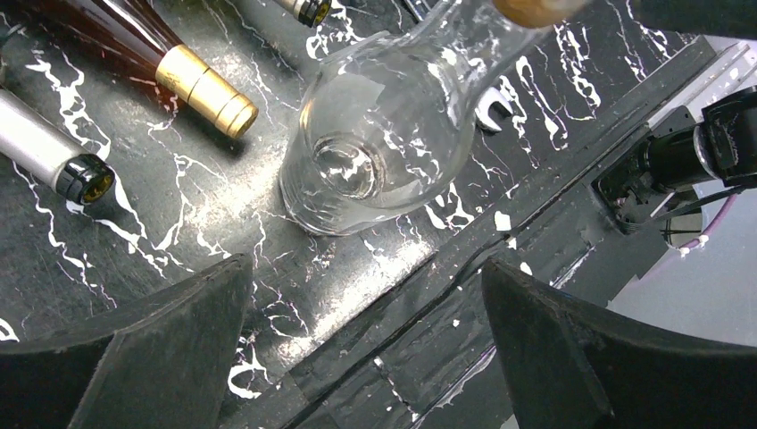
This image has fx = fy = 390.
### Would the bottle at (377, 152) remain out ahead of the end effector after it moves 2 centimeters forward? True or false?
true

